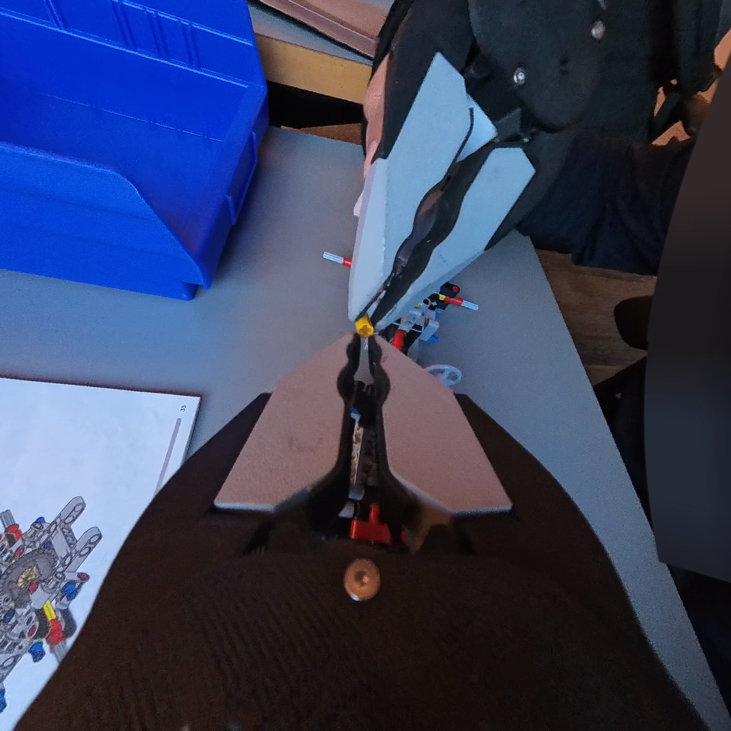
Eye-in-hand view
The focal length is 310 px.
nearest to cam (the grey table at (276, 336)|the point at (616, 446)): The grey table at (276, 336).
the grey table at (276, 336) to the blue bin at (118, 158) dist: 20.9cm.
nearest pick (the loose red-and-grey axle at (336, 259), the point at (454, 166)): The point at (454, 166).
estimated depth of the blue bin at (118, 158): 25.4cm.
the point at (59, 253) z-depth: 17.3cm.
